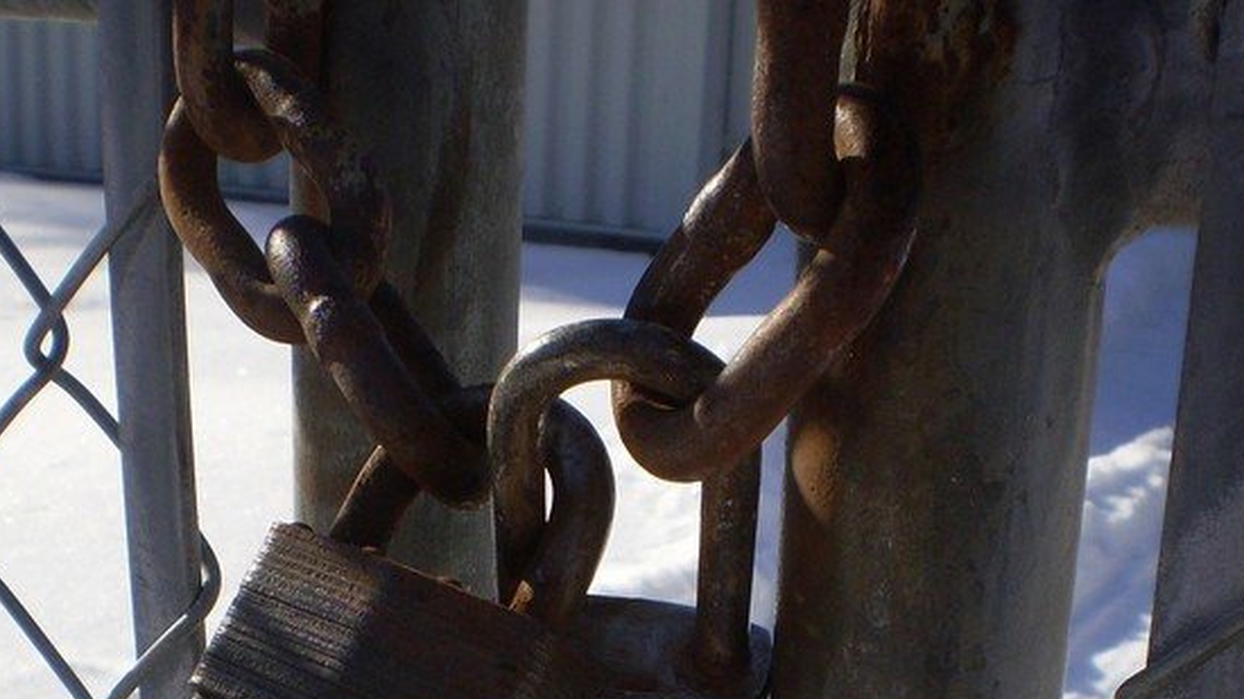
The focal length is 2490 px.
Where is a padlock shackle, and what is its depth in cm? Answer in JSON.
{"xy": [718, 492], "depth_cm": 34.9}
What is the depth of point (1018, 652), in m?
0.34
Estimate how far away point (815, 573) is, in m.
0.35
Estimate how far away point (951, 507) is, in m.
0.34
